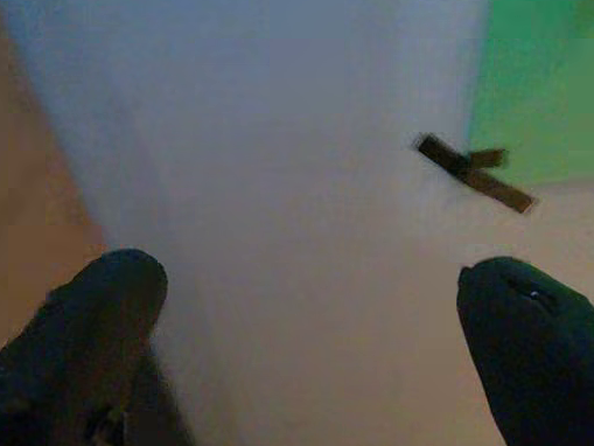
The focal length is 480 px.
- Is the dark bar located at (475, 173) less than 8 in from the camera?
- nope
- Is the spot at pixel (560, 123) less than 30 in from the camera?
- yep
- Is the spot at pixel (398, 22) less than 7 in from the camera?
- nope
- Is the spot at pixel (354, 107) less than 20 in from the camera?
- yep
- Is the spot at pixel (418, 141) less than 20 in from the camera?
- yep
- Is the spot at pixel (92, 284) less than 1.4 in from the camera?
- nope
